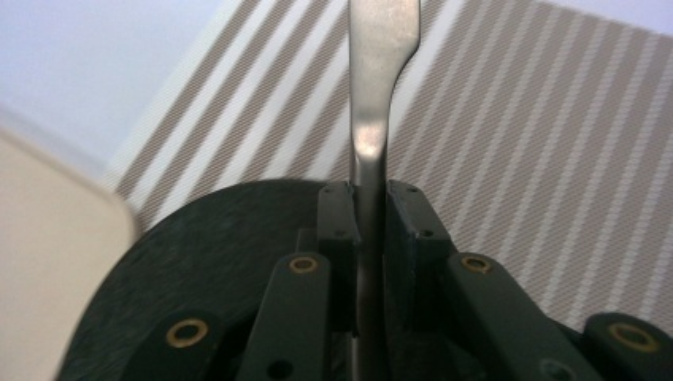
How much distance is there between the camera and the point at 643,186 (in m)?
0.170

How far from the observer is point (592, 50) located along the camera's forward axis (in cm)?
19.0

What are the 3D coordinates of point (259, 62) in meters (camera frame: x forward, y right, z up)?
(0.217, -0.048, 0.081)

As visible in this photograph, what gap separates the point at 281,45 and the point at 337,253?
0.597ft

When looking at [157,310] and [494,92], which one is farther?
[494,92]

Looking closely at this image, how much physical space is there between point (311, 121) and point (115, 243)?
5.21 inches

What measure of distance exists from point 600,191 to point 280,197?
0.160 m

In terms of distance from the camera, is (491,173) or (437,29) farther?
(437,29)

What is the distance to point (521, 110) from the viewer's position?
0.186 m

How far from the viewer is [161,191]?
7.95 inches

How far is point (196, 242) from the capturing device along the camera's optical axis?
0.559 ft

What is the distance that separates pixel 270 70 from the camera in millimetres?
214

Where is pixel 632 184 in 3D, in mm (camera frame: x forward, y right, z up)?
(170, 148, 3)

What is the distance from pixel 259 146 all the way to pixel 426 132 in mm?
95

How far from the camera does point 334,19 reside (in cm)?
21.8

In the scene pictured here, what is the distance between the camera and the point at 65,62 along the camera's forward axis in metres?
0.236

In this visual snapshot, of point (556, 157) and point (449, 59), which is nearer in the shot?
point (556, 157)
